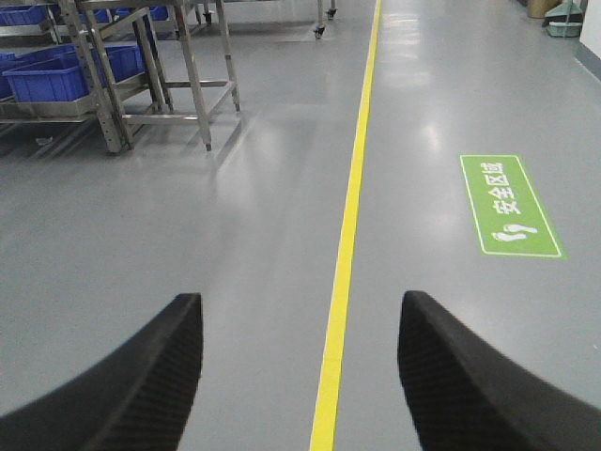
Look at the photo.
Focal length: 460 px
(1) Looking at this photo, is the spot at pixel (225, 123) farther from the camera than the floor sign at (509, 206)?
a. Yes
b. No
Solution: a. Yes
